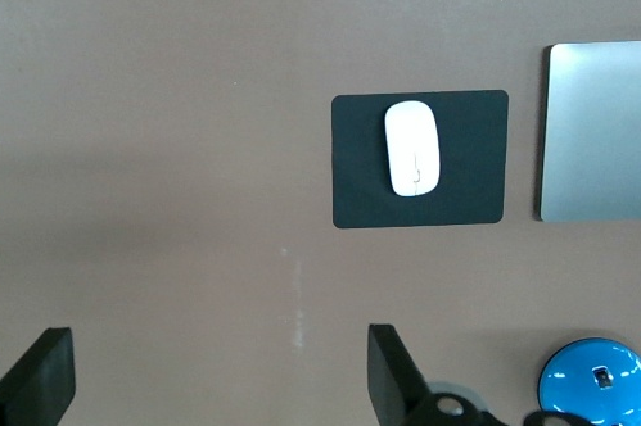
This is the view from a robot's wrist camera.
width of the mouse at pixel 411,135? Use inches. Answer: Around 2.3 inches.
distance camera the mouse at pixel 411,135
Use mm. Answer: Around 570 millimetres.
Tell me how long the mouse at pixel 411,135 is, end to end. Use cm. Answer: Around 11.2 centimetres.
